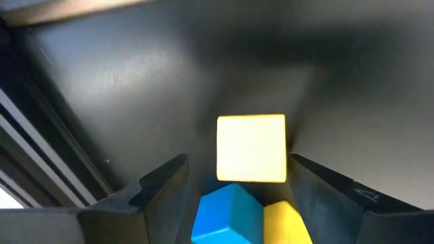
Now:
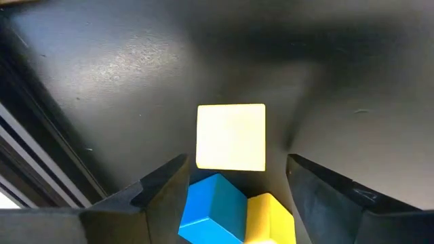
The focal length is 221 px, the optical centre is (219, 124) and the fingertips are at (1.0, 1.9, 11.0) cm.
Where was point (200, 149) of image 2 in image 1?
[220, 161]
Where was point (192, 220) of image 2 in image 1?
[212, 231]
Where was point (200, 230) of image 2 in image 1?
[220, 240]
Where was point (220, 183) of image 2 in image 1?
[236, 193]
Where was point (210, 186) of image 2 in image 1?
[227, 196]
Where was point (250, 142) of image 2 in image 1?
[269, 154]
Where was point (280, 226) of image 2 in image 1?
[297, 234]
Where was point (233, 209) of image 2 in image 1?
[251, 219]
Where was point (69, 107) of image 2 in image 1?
[85, 116]
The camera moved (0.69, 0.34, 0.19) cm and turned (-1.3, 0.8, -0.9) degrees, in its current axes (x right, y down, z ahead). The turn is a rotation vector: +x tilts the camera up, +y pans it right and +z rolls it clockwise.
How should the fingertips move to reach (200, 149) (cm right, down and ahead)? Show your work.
Same point in image 1: (220, 161)
Lens distortion: small
Without the rotation = (220, 161) rotated by (1.3, -0.8, 0.9) degrees = (216, 156)
Shift in x = 216 - 200 = 16 px
Pixels from centre = 216 - 219 = -3 px
Depth = (focal length × move right - pixels from centre × move ahead) / shift = (221 × 0.69 - (-3) × 0.19) / 16 = (152.49 - (-0.57)) / 16 = 153.06 / 16 = 9.6 cm
Right of the camera = (x - centre x) × depth / focal length = (200 - 219) × 9.6 / 221 = -0.8 cm
Down from the camera = (y - centre y) × depth / focal length = (149 - 124) × 9.6 / 221 = 1.1 cm
From the fingertips = (right, down, depth) - fingertips = (-0.8, 1.1, 9.6) - (1.0, 1.9, 11.0) = (-1.8, -0.8, -1.4) cm
If I closed now, would that point be between the fingertips? maybe
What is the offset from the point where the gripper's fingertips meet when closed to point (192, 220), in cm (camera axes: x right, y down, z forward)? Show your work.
Same point in image 1: (212, 231)
Lens distortion: small
Without the rotation = (212, 231) rotated by (1.3, -0.8, 0.9) degrees = (207, 225)
Shift in x = 207 - 192 = 15 px
Pixels from centre = 207 - 219 = -12 px
Depth = (focal length × move right - pixels from centre × move ahead) / shift = (221 × 0.69 - (-12) × 0.19) / 15 = (152.49 - (-2.28)) / 15 = 154.77 / 15 = 10.3 cm
Right of the camera = (x - centre x) × depth / focal length = (192 - 219) × 10.3 / 221 = -1.3 cm
Down from the camera = (y - centre y) × depth / focal length = (220 - 124) × 10.3 / 221 = 4.5 cm
From the fingertips = (right, down, depth) - fingertips = (-1.3, 4.5, 10.3) - (1.0, 1.9, 11.0) = (-2.3, 2.6, -0.7) cm
If I closed now, would that point be between the fingertips? no
